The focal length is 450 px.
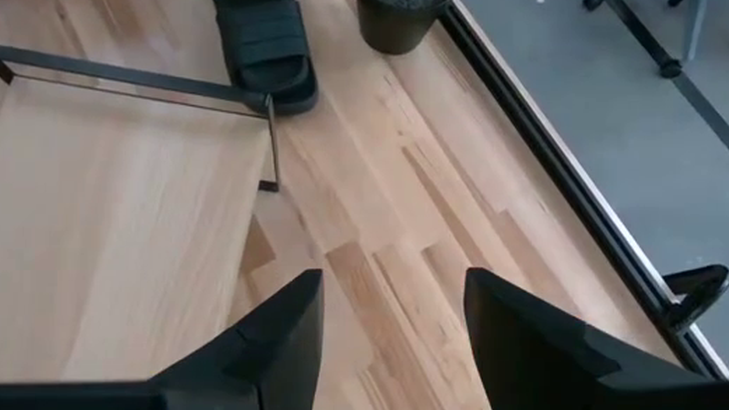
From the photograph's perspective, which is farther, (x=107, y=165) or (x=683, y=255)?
(x=683, y=255)

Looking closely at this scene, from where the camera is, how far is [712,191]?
63.68 inches

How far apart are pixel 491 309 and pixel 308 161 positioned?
432 millimetres

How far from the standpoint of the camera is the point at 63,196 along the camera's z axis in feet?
1.021

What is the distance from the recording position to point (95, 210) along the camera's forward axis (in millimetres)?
311

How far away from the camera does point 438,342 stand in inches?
18.06

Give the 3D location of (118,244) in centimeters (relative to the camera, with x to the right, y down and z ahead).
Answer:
(-16.8, 2.7, 30.6)

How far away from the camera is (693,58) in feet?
5.972

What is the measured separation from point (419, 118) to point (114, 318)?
1.254 feet

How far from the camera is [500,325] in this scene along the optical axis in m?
0.086

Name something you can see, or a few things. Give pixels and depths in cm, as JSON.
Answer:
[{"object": "black slide", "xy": [258, 27], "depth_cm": 48.8}, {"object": "shelf", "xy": [112, 223], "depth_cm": 31.0}]

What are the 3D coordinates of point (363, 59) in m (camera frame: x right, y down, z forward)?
(-0.002, -0.178, 0.559)

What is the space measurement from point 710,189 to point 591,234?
1.470m

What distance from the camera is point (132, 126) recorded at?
0.335m

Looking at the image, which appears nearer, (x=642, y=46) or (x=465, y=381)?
(x=465, y=381)

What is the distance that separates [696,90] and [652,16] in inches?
14.25

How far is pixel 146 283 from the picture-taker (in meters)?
0.299

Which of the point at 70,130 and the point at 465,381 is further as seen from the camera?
the point at 465,381
